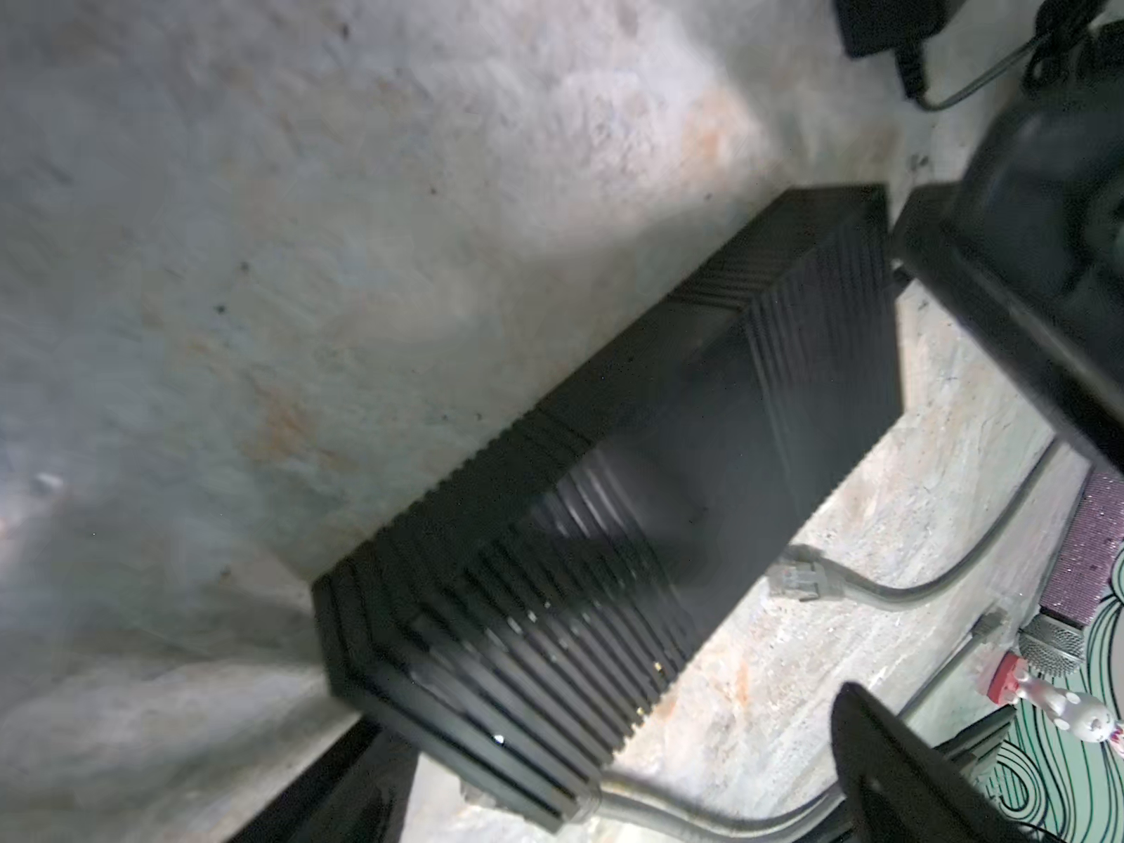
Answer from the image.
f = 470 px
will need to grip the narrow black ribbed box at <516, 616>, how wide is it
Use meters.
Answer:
I'd put it at 0.065m.
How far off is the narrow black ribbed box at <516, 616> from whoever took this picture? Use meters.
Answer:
Around 0.081m.
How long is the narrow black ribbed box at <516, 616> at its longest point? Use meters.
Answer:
I'd guess 0.139m.
